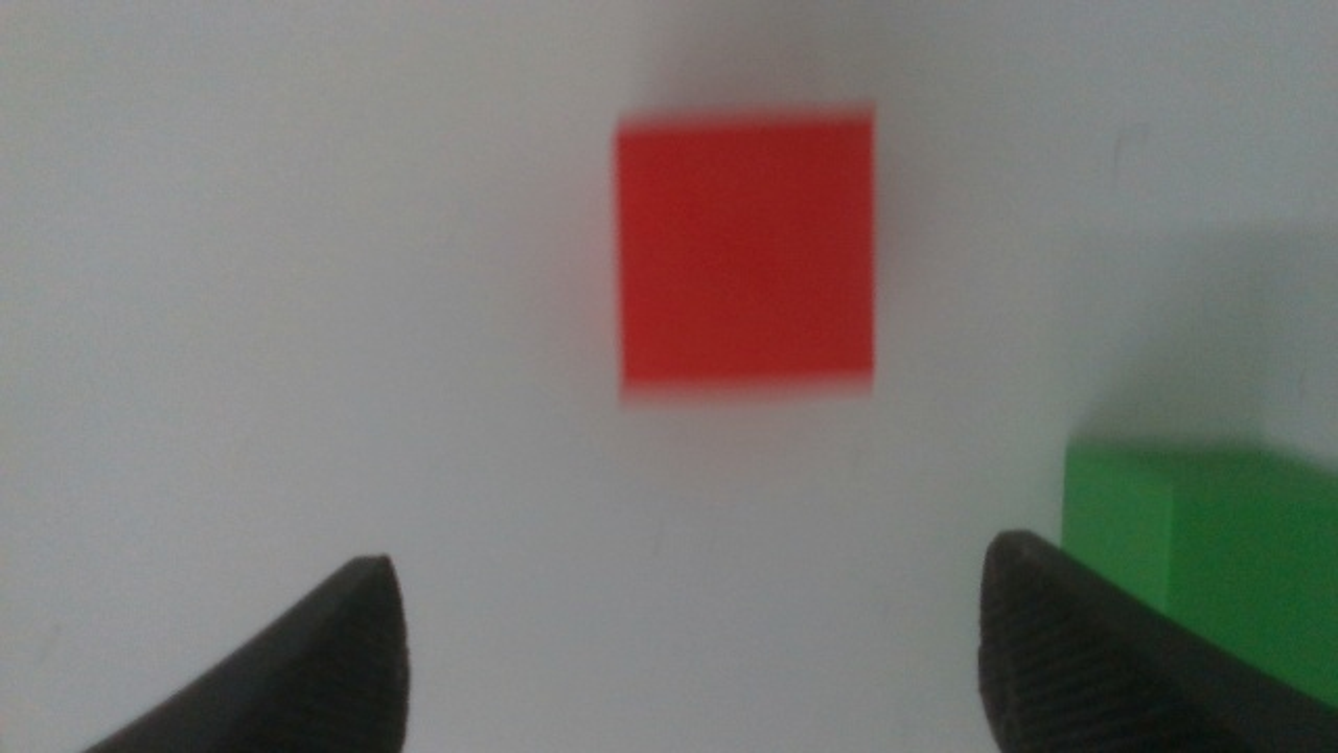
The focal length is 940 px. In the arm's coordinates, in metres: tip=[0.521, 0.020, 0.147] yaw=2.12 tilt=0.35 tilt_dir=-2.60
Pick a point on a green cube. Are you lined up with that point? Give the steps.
Green cube: pixel (1201, 523)
Spot straight below the gripper: (693, 481)
Gap right in the picture: about 0.101 m
Gap up in the picture: about -0.007 m
Picture right, in the arm's axes = (cos(yaw), sin(yaw)) = (cos(2.12), sin(2.12)) = (-0.522, 0.853)
Picture up, in the arm's axes = (-sin(yaw), cos(yaw)) = (-0.853, -0.522)
Move = gap right * picture right + gap up * picture up = 0.101 * (-0.522, 0.853) + (-0.007) * (-0.853, -0.522) = (-0.047, 0.090) m
New position = tip + move = (0.521, 0.020) + (-0.047, 0.090) = (0.474, 0.110) m
Length of the move = sqrt((-0.047)^2 + 0.090^2) = 0.102 m
Lined up (within 0.02 m)? 0.102 >= 0.02, so no
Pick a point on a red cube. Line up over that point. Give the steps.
Red cube: pixel (745, 187)
Spot straight below the gripper: (693, 481)
Gap right in the picture: about 0.013 m
Gap up in the picture: about 0.063 m
Picture right, in the arm's axes = (cos(yaw), sin(yaw)) = (cos(2.12), sin(2.12)) = (-0.522, 0.853)
Picture up, in the arm's axes = (-sin(yaw), cos(yaw)) = (-0.853, -0.522)
Move = gap right * picture right + gap up * picture up = 0.013 * (-0.522, 0.853) + 0.063 * (-0.853, -0.522) = (-0.061, -0.022) m
New position = tip + move = (0.521, 0.020) + (-0.061, -0.022) = (0.460, -0.002) m
Length of the move = sqrt((-0.061)^2 + (-0.022)^2) = 0.065 m
Lined up already (within 0.02 m)? 0.065 >= 0.02, so no
